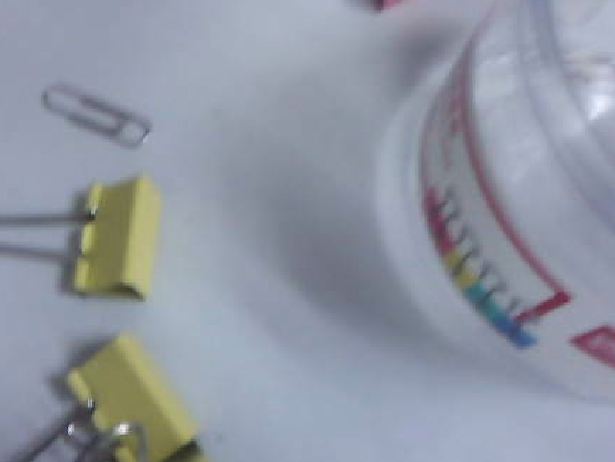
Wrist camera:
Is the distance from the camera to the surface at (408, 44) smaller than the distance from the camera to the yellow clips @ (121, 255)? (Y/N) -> N.
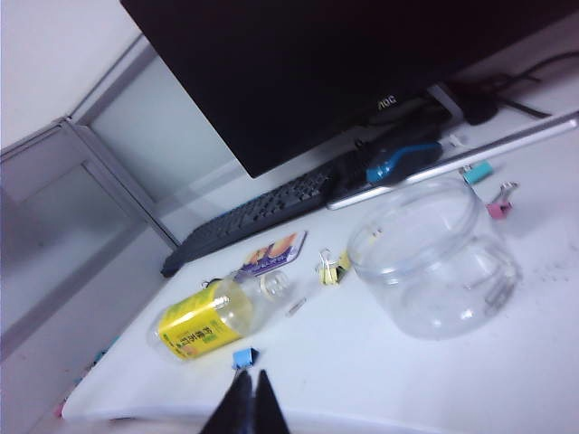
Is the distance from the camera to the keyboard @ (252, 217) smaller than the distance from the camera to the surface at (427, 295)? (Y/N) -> N.
